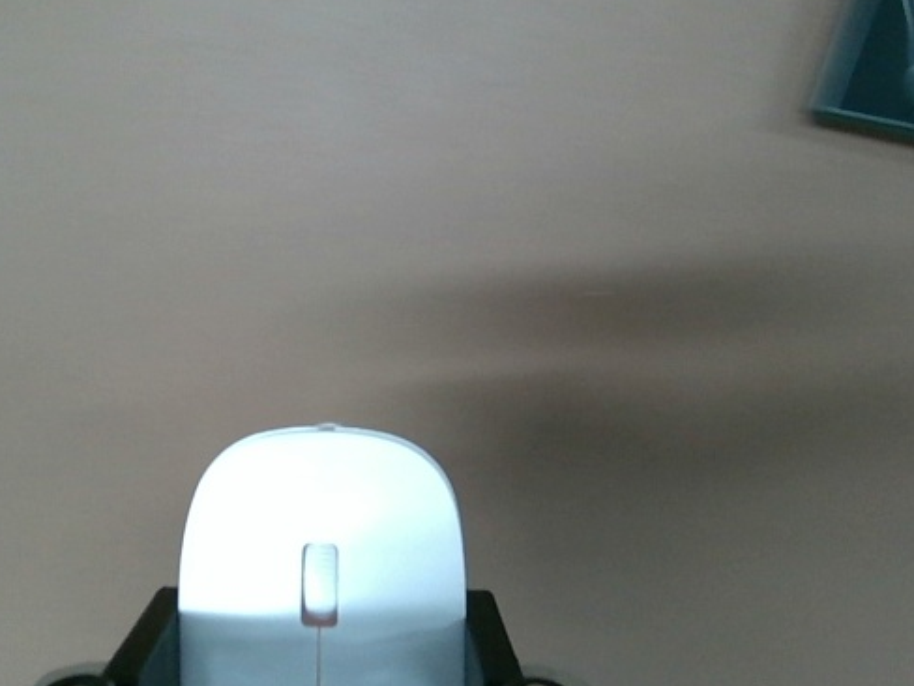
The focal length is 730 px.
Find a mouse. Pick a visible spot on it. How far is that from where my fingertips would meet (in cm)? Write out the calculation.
Where the fingertips would meet: at (323, 625), depth ~ 16.4 cm
Mouse: at (323, 581), depth ~ 14.3 cm
Forward = object depth - fingertip depth = 14.3 - 16.4 = -2.1 cm
Right of the fingertips ~ 0.1 cm
Down from the fingertips ~ -1.7 cm
Straight-line distance = sqrt(forward**2 + right**2 + down**2) = sqrt((-2.1)**2 + 0.1**2 + (-1.7)**2) = 2.7 cm
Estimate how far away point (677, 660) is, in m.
0.32
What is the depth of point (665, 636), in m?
0.32
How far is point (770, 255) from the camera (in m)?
0.27
